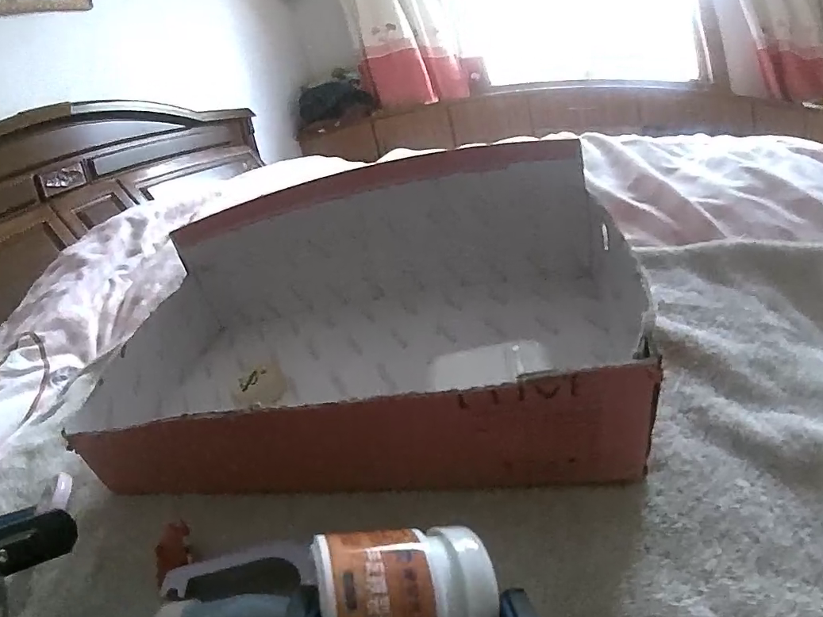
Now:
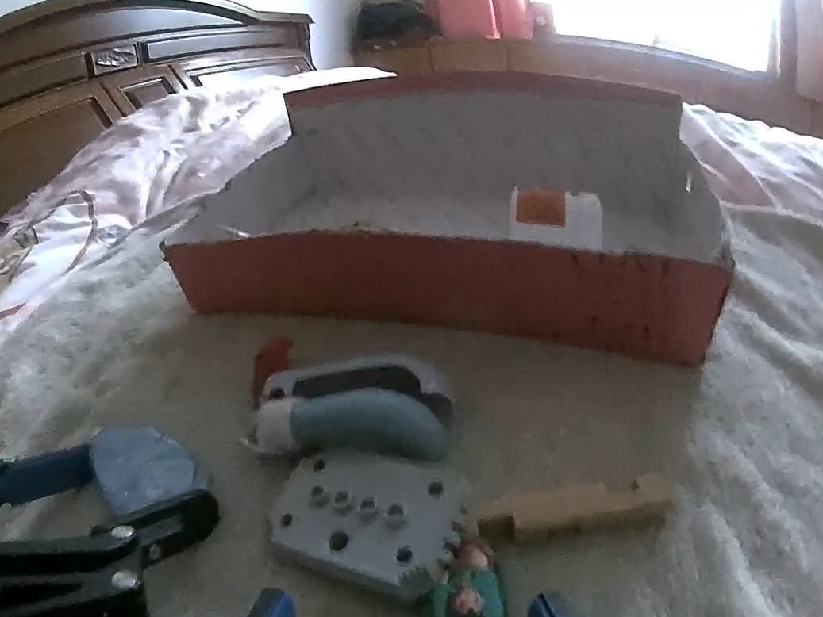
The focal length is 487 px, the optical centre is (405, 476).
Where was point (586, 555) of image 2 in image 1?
out of view
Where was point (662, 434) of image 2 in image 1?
[590, 591]
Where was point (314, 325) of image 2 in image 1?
[219, 497]
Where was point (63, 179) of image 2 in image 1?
[17, 318]
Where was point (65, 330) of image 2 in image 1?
[11, 500]
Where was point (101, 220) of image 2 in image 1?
[54, 362]
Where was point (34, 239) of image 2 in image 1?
out of view
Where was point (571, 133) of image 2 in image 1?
[476, 214]
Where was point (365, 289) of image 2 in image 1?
[254, 460]
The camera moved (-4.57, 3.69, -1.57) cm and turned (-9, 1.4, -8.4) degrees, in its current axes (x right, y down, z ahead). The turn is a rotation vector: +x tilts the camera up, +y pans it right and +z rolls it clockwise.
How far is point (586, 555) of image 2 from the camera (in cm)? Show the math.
Same point in image 1: out of view, so can't triangulate
Depth by eye ≈ 14.3 cm
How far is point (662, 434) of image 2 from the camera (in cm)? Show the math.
Same point in image 1: (590, 591)
Lens distortion: too large to triangulate
Depth by eye ≈ 16.4 cm
